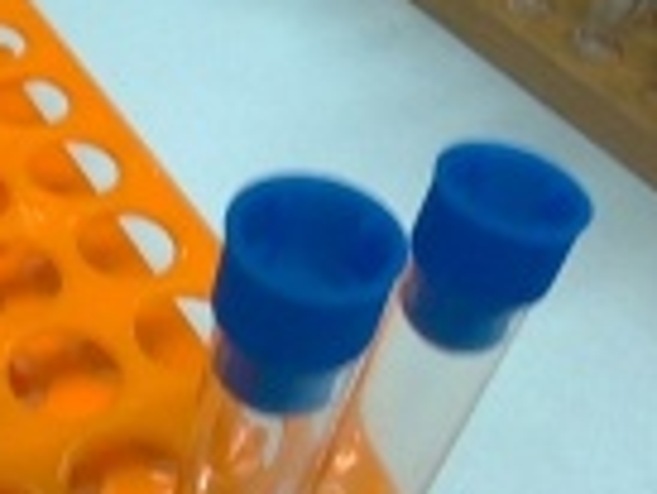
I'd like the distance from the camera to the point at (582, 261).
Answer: 29.0 cm.
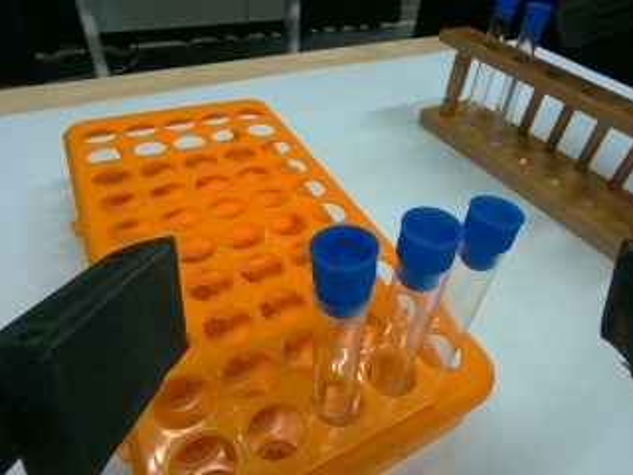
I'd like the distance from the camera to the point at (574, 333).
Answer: 23.0 cm.
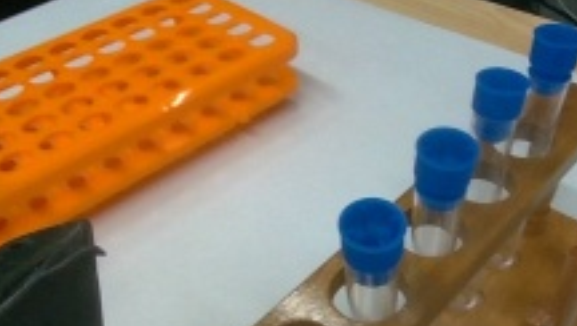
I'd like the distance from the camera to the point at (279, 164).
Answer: 34.9 cm.
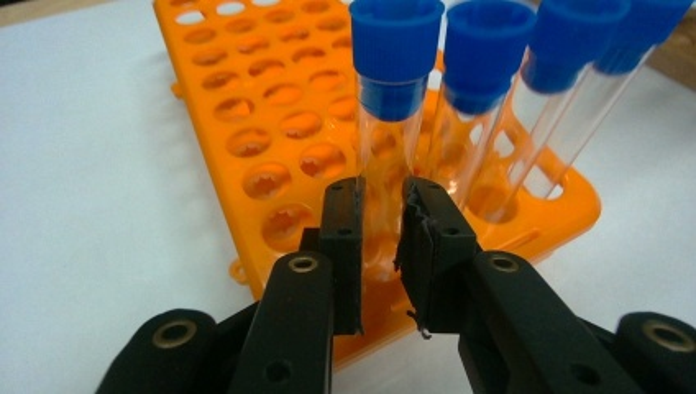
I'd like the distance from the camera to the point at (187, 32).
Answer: 19.5 cm.
